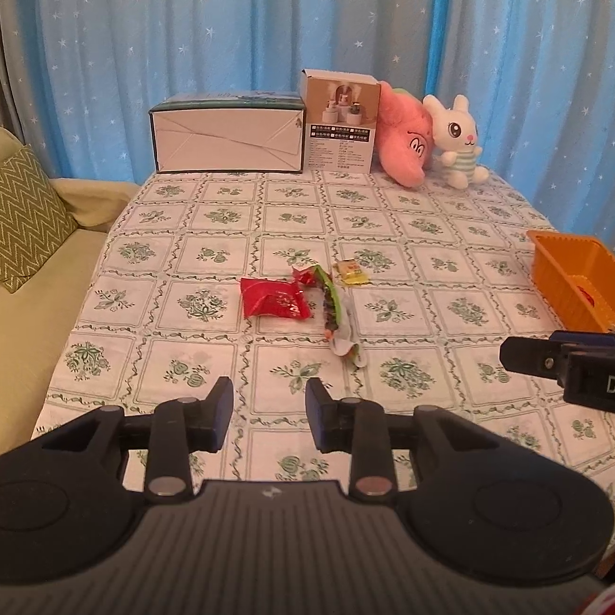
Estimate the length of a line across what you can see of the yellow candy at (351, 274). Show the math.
Physical span ≈ 3.7 cm
Edges: (341, 260), (359, 285)
Span in pixels = √((359 − 341)² + (285 − 260)²) = 31 px
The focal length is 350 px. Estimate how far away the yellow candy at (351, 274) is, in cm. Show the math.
Distance from the camera = focal length × physical span ÷ span in pixels = 350 × 3.7 ÷ 31 = 41.8 cm
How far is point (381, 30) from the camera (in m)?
0.622
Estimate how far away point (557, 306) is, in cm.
35.8
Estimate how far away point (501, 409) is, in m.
0.273
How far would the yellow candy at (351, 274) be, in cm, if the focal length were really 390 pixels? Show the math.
Distance from the camera = focal length × physical span ÷ span in pixels = 390 × 3.7 ÷ 31 = 46.5 cm
